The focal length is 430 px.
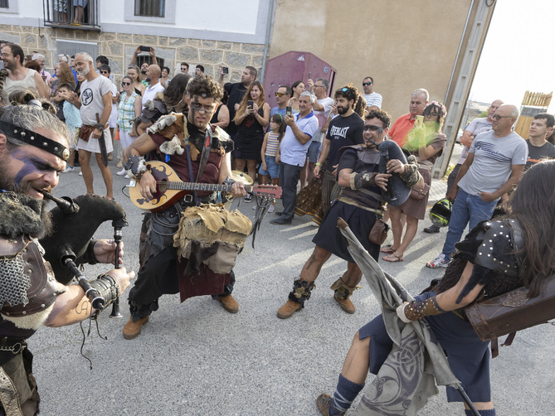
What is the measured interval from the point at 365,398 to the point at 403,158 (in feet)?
7.06

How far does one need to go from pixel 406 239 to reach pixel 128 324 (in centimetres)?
390

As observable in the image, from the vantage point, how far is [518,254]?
216 cm

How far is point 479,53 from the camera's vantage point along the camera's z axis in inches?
463

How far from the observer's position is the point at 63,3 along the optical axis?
13.2 metres

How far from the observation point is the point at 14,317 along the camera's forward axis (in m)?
1.23

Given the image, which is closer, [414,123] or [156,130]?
[156,130]

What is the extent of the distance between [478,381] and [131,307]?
2.42 meters

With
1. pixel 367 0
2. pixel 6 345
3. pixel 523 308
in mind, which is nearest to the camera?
pixel 6 345

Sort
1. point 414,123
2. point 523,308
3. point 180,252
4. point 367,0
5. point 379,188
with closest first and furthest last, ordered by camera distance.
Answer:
point 523,308 → point 180,252 → point 379,188 → point 414,123 → point 367,0

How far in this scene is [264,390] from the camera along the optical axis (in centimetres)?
288

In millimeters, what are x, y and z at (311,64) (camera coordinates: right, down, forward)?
(813, -3826, 12305)

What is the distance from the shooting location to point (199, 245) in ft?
10.5

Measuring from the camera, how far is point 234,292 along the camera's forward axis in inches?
167

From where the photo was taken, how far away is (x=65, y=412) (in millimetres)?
2373

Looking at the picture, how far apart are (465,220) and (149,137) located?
13.5 ft

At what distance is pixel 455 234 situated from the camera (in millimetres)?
5724

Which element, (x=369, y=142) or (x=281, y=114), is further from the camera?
(x=281, y=114)

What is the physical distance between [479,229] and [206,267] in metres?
1.97

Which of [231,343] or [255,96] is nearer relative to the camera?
[231,343]

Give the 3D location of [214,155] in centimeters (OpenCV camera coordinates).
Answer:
(-52, -41, 343)

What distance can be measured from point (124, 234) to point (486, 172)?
14.0 ft

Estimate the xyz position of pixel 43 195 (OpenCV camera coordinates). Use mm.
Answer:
(-944, -51, 1635)
